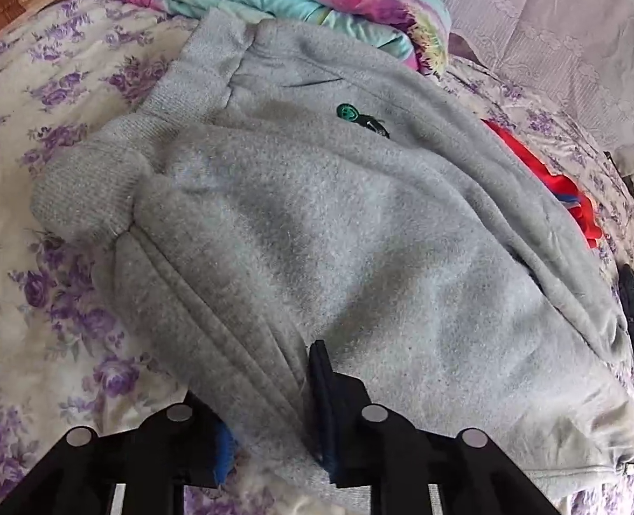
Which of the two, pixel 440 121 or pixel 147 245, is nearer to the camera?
pixel 147 245

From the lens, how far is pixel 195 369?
0.086 metres

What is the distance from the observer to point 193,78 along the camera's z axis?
0.167 metres

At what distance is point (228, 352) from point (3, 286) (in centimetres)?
11.5

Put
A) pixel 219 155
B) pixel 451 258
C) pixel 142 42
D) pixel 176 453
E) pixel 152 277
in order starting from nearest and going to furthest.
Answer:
1. pixel 176 453
2. pixel 152 277
3. pixel 219 155
4. pixel 451 258
5. pixel 142 42

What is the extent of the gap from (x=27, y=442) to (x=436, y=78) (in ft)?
1.325

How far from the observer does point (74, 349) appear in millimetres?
105

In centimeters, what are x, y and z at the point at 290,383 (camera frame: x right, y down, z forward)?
(-0.7, 3.7, 9.2)

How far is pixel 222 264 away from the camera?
0.336 feet

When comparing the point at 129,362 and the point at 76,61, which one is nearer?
the point at 129,362

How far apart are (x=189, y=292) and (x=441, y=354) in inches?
5.01

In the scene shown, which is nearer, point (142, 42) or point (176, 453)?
point (176, 453)

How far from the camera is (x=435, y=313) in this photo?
15.9 centimetres

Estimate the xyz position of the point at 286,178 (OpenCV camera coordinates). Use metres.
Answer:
(-0.013, -0.035, 0.141)

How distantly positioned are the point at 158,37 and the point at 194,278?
0.913 feet

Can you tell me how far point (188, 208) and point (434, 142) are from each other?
223mm

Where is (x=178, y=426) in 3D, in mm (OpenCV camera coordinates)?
(-33, 41, 68)

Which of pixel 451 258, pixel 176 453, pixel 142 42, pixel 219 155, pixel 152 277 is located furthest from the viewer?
pixel 142 42

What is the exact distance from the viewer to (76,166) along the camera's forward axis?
106 millimetres

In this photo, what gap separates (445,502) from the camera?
0.193 feet

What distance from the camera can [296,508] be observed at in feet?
0.331

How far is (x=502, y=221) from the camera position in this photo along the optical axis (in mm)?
258

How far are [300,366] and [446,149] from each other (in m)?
0.235
